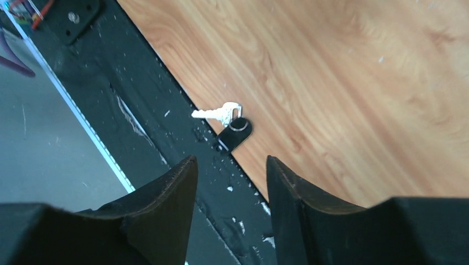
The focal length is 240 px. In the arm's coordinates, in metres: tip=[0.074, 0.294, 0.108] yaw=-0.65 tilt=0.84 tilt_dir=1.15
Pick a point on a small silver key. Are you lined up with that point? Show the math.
Small silver key: at (222, 114)
Spot straight below the gripper: (250, 142)
Offset right in the picture ≈ -0.028 m
Offset up in the picture ≈ 0.029 m
Picture right, in the arm's axes = (cos(yaw), sin(yaw)) = (cos(-0.65), sin(-0.65)) = (0.796, -0.605)
Picture up, in the arm's axes = (-sin(yaw), cos(yaw)) = (0.605, 0.796)
Move = offset right × picture right + offset up × picture up = -0.028 × (0.796, -0.605) + 0.029 × (0.605, 0.796) = (-0.005, 0.040) m
Target = tip + move = (0.074, 0.294) + (-0.005, 0.040) = (0.069, 0.334) m
Length of the move = √((-0.005)² + 0.040²) = 0.040 m
Lined up (within 0.02 m)? 0.040 ≥ 0.02, so no
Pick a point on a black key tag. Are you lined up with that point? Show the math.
Black key tag: at (233, 135)
Spot straight below the gripper: (250, 142)
Offset right in the picture ≈ -0.017 m
Offset up in the picture ≈ 0.007 m
Picture right, in the arm's axes = (cos(yaw), sin(yaw)) = (cos(-0.65), sin(-0.65)) = (0.796, -0.605)
Picture up, in the arm's axes = (-sin(yaw), cos(yaw)) = (0.605, 0.796)
Move = offset right × picture right + offset up × picture up = -0.017 × (0.796, -0.605) + 0.007 × (0.605, 0.796) = (-0.009, 0.016) m
Target = tip + move = (0.074, 0.294) + (-0.009, 0.016) = (0.065, 0.310) m
Length of the move = √((-0.009)² + 0.016²) = 0.018 m
Lined up (within 0.02 m)? 0.018 < 0.02, so yes
